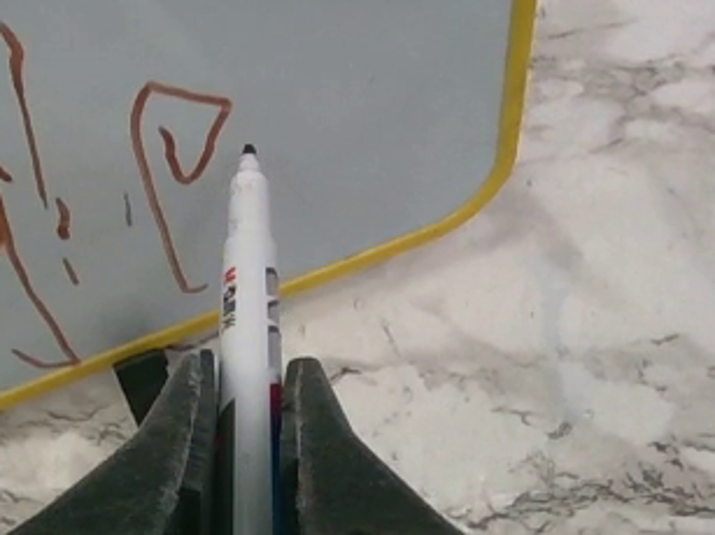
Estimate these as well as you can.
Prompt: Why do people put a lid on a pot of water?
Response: A lid keeps heat in, so the water boils faster.

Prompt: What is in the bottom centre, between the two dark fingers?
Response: A marker pen

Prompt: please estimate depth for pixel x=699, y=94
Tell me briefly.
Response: It's 312 mm away.

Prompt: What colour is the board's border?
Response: The board's border is yellow.

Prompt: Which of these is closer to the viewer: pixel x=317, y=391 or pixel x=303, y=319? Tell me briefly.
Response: Going with pixel x=317, y=391.

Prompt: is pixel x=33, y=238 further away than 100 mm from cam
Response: Yes

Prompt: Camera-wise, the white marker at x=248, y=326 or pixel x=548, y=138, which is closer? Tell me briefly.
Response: The white marker at x=248, y=326 is nearer.

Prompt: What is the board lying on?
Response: A marble-patterned surface

